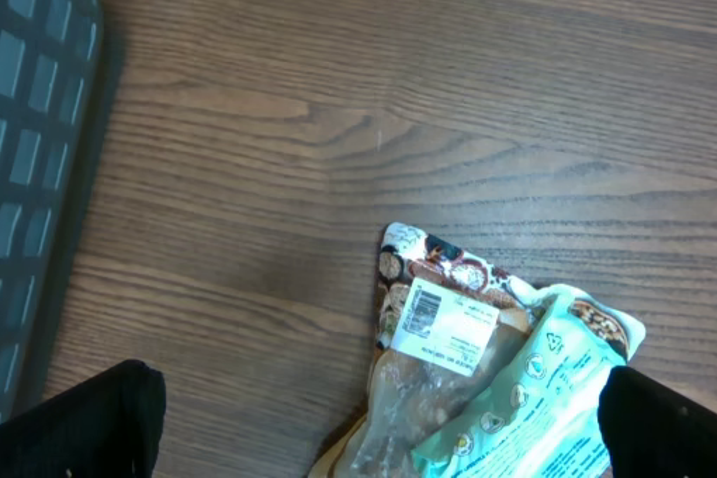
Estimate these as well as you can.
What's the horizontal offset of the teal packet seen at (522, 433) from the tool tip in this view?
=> 7.2 centimeters right
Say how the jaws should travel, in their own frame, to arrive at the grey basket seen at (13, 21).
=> 15.2 centimeters left, 6.6 centimeters up, 13.6 centimeters forward
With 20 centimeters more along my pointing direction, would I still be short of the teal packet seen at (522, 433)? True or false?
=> false
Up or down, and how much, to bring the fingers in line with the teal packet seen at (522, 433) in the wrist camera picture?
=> 11.6 centimeters down
